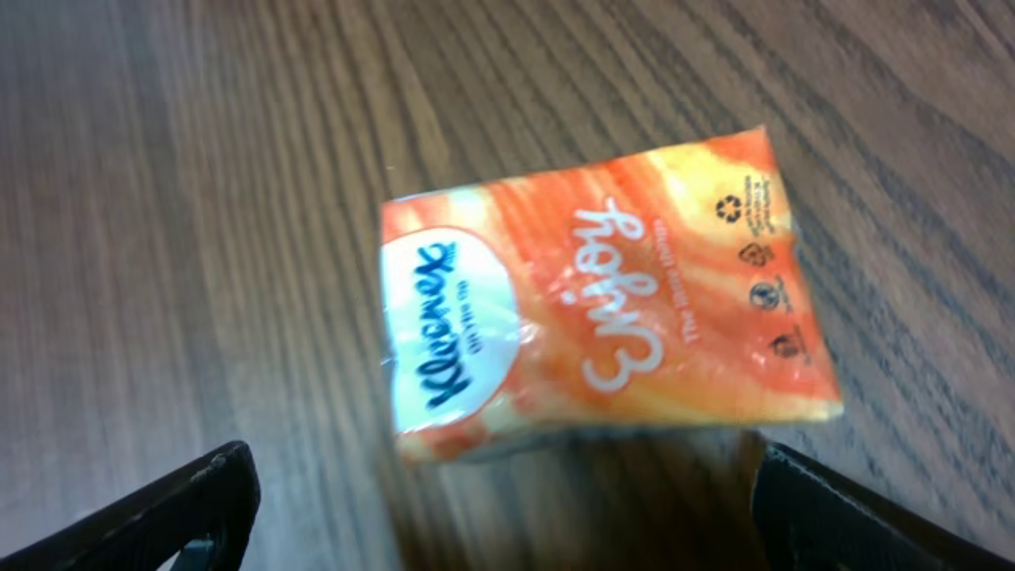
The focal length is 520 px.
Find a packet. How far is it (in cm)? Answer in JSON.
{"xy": [597, 300], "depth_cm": 8.8}
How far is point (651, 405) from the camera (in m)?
0.084
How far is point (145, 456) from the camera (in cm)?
13.1
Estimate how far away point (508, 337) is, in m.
0.089
